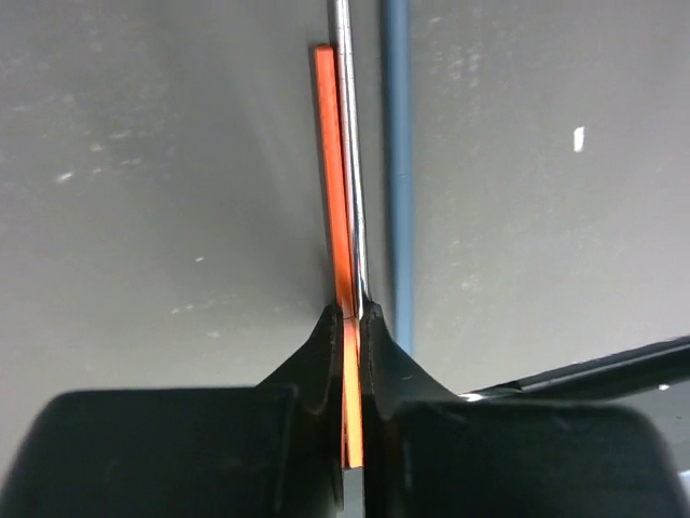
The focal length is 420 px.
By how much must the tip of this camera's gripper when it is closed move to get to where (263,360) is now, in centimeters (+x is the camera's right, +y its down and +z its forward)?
(-3.4, 1.9, 0.9)

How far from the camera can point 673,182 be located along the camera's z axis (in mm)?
137

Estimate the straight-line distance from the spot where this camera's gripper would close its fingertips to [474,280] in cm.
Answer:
4.5

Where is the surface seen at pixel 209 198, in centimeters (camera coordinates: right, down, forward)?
(-3.8, -1.7, 11.3)

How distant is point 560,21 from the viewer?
100 millimetres

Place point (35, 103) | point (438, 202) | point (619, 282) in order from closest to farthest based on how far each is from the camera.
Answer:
point (35, 103) → point (438, 202) → point (619, 282)

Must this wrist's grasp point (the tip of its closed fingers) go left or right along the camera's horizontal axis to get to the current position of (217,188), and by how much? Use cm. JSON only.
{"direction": "left", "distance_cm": 3.6}

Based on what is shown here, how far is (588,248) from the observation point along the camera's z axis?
0.492 ft

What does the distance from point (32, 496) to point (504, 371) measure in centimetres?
18.8

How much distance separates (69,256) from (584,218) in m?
0.160

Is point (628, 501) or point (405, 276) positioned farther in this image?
point (405, 276)

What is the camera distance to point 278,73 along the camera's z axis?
96mm

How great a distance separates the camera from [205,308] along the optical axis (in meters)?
0.137

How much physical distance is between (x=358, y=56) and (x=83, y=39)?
0.058m

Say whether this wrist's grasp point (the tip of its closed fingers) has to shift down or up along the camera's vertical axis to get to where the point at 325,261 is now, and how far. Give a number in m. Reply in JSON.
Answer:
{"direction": "up", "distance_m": 0.019}

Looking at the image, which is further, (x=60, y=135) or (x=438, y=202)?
(x=438, y=202)

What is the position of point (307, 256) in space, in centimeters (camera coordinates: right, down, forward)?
(-1.3, -0.1, 13.1)

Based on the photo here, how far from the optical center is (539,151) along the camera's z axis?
122 millimetres

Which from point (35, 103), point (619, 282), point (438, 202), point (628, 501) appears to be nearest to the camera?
point (628, 501)

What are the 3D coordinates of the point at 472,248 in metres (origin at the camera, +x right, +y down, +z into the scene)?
(0.041, -0.004, 0.141)

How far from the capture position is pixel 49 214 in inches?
4.26

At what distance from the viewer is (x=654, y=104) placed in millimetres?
118

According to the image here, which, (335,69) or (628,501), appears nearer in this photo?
(628,501)

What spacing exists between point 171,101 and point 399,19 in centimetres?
5.5

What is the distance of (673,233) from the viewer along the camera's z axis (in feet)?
0.500

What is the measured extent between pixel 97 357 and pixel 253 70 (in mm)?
111

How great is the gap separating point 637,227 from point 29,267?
0.194 meters
